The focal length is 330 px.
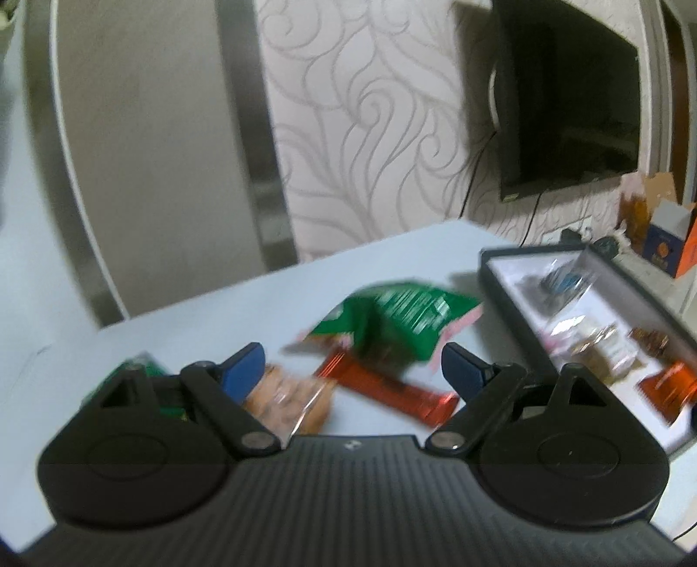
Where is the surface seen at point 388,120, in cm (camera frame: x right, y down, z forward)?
(6.7, -27.8, 55.9)

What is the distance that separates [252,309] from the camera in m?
0.381

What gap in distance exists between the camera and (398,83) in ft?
1.753

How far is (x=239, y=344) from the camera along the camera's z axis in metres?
0.326

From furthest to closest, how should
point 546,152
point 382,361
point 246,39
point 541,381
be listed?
1. point 546,152
2. point 246,39
3. point 382,361
4. point 541,381

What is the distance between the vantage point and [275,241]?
512mm

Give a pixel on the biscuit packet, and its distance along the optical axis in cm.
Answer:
[290,399], 22.5 cm

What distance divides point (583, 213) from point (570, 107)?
0.461m

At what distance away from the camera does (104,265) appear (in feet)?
1.363

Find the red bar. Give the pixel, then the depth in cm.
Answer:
[388, 391], 24.2 cm

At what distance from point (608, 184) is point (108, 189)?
59.16 inches

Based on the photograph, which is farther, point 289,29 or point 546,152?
point 546,152

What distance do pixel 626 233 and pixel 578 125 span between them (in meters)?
0.801

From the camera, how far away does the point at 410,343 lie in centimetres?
22.5

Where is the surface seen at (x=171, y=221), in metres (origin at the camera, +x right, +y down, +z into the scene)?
(-0.278, -0.074, 0.439)

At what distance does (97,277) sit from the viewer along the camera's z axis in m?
0.410

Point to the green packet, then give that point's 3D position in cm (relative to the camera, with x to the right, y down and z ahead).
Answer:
[392,325], at (3.0, 4.2, 23.9)

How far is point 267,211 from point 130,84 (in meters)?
0.302

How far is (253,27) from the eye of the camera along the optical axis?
355 mm

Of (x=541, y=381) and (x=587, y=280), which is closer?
(x=541, y=381)
